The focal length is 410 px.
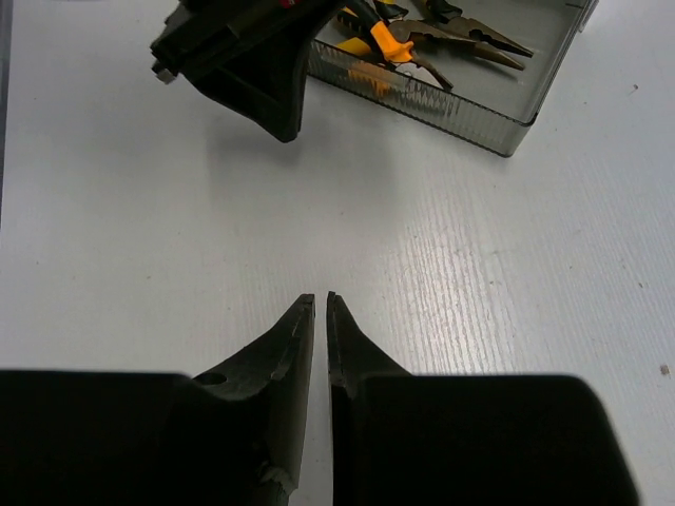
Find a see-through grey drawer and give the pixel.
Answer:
[454,105]

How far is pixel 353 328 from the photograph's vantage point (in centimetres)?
10.9

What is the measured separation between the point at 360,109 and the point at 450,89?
0.074 metres

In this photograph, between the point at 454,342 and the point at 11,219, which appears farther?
the point at 11,219

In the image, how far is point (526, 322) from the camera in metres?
0.279

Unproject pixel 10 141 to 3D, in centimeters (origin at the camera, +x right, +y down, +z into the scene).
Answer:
(-30.1, -10.8, 37.5)

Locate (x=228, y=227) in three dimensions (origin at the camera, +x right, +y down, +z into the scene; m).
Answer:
(-0.086, -0.025, 0.325)

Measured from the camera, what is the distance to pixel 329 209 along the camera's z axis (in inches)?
12.51

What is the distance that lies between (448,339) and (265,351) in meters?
0.215

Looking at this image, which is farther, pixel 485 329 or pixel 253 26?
pixel 485 329

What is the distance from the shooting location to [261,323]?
303mm

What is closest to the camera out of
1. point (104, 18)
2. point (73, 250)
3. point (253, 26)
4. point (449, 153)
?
point (253, 26)

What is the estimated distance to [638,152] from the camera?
0.296 meters

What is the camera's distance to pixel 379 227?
1.015ft

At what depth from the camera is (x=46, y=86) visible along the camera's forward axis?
15.18 inches

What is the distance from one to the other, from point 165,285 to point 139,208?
0.072m

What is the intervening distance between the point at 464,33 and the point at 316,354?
272 mm

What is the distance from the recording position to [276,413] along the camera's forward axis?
6.7 centimetres
